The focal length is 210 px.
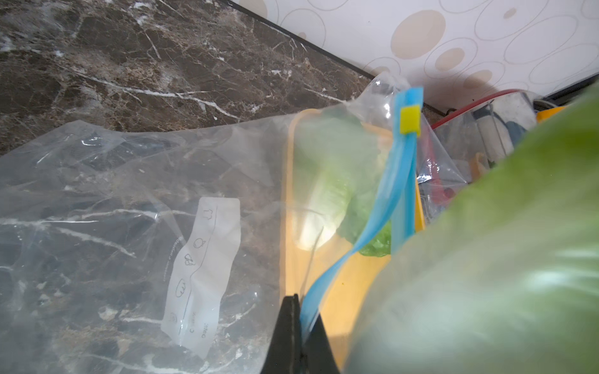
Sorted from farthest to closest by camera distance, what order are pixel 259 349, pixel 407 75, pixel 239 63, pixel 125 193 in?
pixel 407 75 → pixel 239 63 → pixel 259 349 → pixel 125 193

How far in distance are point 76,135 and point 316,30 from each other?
1.496ft

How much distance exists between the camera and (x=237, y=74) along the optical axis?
1.189 feet

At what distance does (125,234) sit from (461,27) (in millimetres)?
674

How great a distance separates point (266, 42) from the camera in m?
0.406

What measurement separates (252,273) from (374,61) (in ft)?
1.720

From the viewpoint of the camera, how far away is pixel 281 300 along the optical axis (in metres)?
0.303

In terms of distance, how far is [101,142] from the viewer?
258 millimetres

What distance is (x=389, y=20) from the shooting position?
44.1cm

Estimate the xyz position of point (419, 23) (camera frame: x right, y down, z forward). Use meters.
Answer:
(0.246, -0.316, 0.442)

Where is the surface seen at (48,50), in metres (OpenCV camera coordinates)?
(-0.307, -0.157, 0.258)

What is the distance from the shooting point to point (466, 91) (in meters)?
0.589

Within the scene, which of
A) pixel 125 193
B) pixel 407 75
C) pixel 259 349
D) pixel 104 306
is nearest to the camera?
pixel 104 306

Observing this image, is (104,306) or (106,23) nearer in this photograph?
(104,306)

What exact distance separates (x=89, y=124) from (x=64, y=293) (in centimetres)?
18.0

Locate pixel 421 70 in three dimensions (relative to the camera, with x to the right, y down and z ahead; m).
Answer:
(0.308, -0.275, 0.542)

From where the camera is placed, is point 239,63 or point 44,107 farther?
point 239,63

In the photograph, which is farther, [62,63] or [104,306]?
[62,63]

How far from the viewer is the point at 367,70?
547 mm

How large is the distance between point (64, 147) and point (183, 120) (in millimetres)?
130

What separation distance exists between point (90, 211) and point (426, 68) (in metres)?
0.695

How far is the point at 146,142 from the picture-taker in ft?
0.918

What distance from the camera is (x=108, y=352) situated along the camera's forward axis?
220 millimetres
